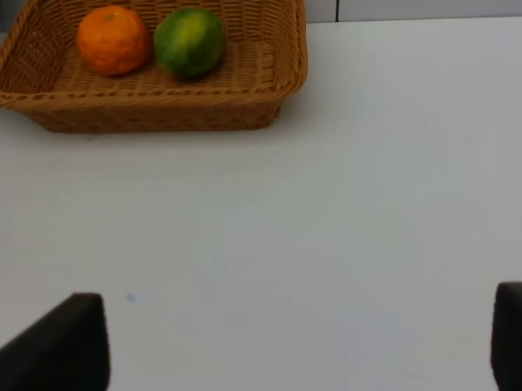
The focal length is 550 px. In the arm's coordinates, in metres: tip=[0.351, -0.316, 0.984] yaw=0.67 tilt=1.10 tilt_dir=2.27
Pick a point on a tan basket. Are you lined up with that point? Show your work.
Tan basket: at (153, 105)
Where the gripper would land if lowered straight down: below the image
Error right in the image ≈ -0.125 m
Error up in the image ≈ 0.309 m
Image right, in the arm's axes = (cos(yaw), sin(yaw)) = (cos(0.67), sin(0.67)) = (0.784, 0.621)
Image up, in the arm's axes = (-sin(yaw), cos(yaw)) = (-0.621, 0.784)
Move = error right · image right + error up · image up = -0.125 · (0.784, 0.621) + 0.309 · (-0.621, 0.784) = (-0.290, 0.165) m
Goal = tip + move = (0.351, -0.316) + (-0.290, 0.165) = (0.061, -0.151) m
Distance to move = √((-0.290)² + 0.165²) = 0.334 m
Lined up (within 0.02 m)? 0.334 ≥ 0.02, so no
